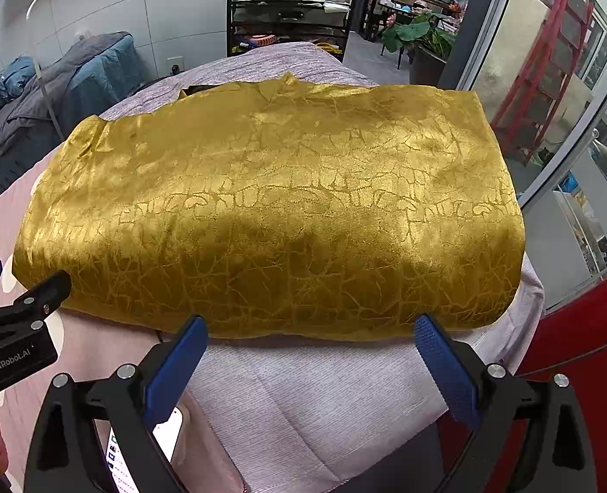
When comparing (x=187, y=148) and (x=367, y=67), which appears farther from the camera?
(x=367, y=67)

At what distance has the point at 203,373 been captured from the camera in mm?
204

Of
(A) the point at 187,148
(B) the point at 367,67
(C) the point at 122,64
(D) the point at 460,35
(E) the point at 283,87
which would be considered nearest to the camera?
(A) the point at 187,148

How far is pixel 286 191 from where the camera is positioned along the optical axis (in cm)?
15.8

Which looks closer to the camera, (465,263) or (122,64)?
(465,263)

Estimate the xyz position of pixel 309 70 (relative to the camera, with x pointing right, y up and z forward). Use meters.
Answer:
(0.009, 0.285, 0.364)

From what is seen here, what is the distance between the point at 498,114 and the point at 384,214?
6.410 ft

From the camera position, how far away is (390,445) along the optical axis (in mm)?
179

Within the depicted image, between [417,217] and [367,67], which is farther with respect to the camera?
[367,67]

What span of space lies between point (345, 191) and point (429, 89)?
184 mm

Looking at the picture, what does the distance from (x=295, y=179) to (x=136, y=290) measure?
5.36 inches

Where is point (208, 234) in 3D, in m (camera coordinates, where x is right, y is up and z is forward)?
(-0.057, 0.007, 0.155)

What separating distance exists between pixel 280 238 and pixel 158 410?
0.369 ft

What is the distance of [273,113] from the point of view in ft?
0.616

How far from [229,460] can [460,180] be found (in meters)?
0.297

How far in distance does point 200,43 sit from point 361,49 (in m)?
2.276

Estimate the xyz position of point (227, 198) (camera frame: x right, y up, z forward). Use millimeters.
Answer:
(-47, 29, 157)

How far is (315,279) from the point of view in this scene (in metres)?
0.162

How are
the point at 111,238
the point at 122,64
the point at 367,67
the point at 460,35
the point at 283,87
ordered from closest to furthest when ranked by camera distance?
the point at 111,238 → the point at 283,87 → the point at 122,64 → the point at 460,35 → the point at 367,67

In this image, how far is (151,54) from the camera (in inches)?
36.72

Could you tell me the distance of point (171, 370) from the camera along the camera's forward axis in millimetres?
76

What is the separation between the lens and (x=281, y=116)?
7.37 inches

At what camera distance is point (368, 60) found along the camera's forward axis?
2247 mm
